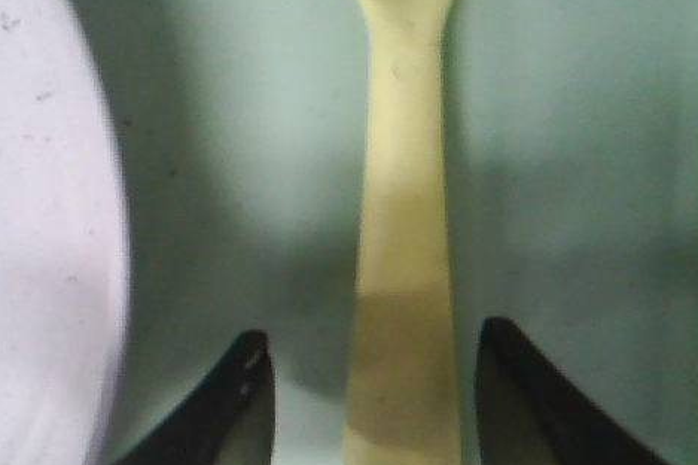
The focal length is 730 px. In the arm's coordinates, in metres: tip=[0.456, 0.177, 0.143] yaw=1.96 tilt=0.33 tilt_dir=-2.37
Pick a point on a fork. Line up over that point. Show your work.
Fork: pixel (404, 213)
Where the gripper would land: (398, 360)
Offset right in the picture ≈ 0.002 m
Offset up in the picture ≈ 0.025 m
Picture right, in the arm's axes = (cos(yaw), sin(yaw)) = (cos(1.96), sin(1.96)) = (-0.379, 0.925)
Picture up, in the arm's axes = (-sin(yaw), cos(yaw)) = (-0.925, -0.379)
Move = offset right × picture right + offset up × picture up = 0.002 × (-0.379, 0.925) + 0.025 × (-0.925, -0.379) = (-0.024, -0.008) m
Goal = tip + move = (0.456, 0.177) + (-0.024, -0.008) = (0.432, 0.169) m
Length of the move = √((-0.024)² + (-0.008)²) = 0.025 m
Lined up before moving (within 0.02 m)? 0.025 ≥ 0.02, so no
